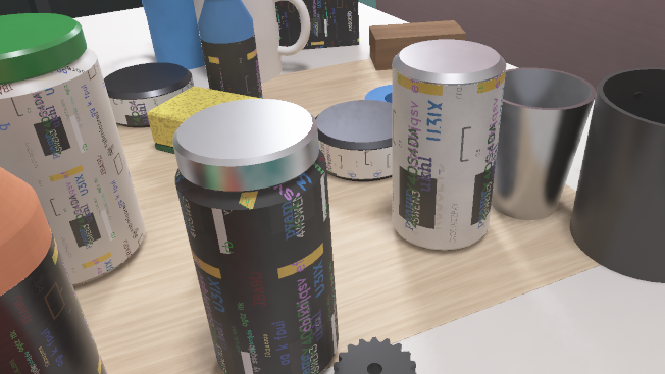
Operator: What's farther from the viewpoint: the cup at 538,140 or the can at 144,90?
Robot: Comparing the cup at 538,140 with the can at 144,90, the object at greater depth is the can.
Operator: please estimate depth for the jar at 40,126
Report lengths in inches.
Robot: The jar at 40,126 appears at a camera distance of 12 inches.
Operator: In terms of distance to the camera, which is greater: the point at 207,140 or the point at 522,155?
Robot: In this photo, of the point at 207,140 and the point at 522,155, the more distant one is the point at 522,155.
